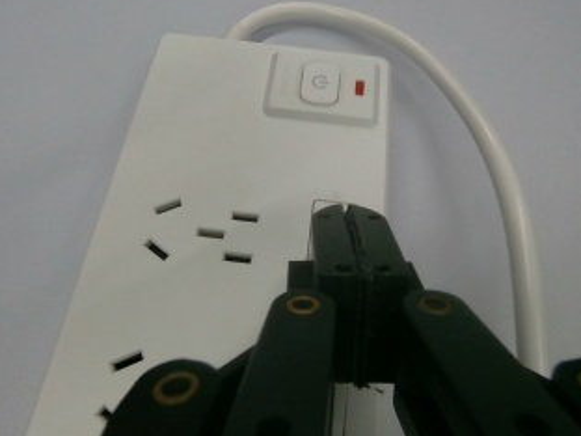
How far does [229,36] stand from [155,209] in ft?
0.285

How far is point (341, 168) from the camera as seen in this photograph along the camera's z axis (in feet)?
0.420

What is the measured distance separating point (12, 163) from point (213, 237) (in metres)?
0.094

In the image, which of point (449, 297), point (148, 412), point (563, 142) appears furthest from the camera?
point (563, 142)

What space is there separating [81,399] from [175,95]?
0.094 metres

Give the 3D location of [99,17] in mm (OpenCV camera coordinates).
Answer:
(-86, -91, 185)

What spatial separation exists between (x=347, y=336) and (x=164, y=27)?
0.165 metres

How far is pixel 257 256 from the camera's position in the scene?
0.380 feet

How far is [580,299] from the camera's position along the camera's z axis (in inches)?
5.41

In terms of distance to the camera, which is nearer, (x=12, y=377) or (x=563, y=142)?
(x=12, y=377)

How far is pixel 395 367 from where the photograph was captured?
0.080 meters

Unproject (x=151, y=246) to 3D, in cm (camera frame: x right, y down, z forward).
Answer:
(-3.9, 0.8, 11.6)

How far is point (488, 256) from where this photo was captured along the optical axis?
0.143 m

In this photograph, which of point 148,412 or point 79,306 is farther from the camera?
point 79,306

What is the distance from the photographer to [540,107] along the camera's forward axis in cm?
17.0

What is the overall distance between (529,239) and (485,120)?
4.4cm

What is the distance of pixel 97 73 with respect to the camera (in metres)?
0.172

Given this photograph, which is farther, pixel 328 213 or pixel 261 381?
pixel 328 213

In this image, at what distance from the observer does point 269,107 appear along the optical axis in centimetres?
13.5

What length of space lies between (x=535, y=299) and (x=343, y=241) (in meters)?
0.056

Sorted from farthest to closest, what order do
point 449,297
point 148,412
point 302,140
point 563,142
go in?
point 563,142
point 302,140
point 449,297
point 148,412

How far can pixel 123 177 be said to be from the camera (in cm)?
12.5

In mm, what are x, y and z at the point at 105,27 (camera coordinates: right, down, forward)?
(-83, -86, 183)
